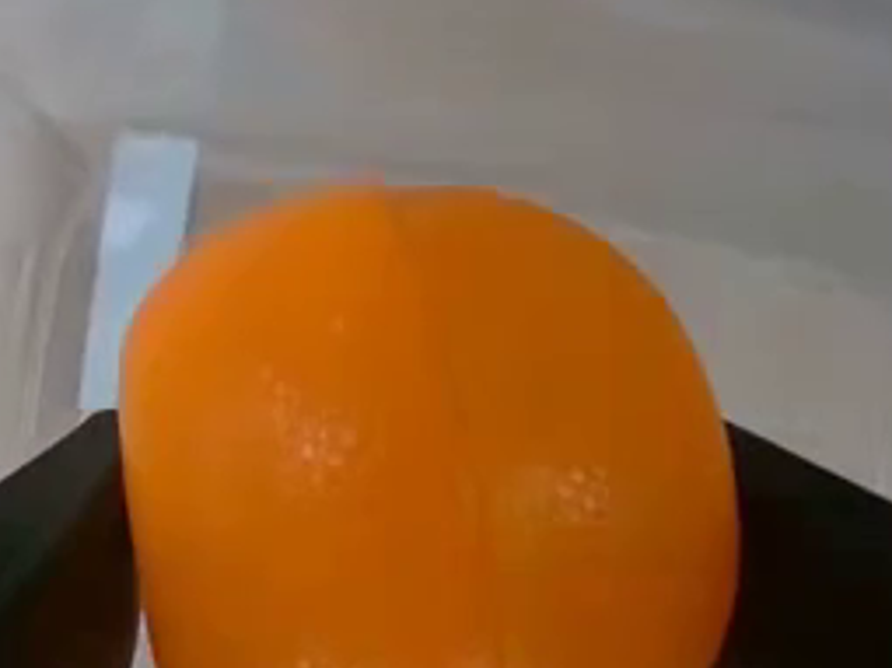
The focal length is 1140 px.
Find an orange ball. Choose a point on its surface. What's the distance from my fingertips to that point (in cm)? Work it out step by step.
Where the fingertips would meet: pixel (434, 454), depth ≈ 10.9 cm
Orange ball: pixel (425, 431), depth ≈ 7.5 cm
Forward = object depth - fingertip depth = 7.5 - 10.9 = -3.4 cm
Right of the fingertips ≈ -0.4 cm
Down from the fingertips ≈ -0.7 cm
Straight-line distance = sqrt(forward^2 + right^2 + down^2) = sqrt((-3.4)^2 + (-0.4)^2 + (-0.7)^2) = 3.5 cm
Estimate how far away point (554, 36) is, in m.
0.170
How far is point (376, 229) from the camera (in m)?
0.082
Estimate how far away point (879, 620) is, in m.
0.073
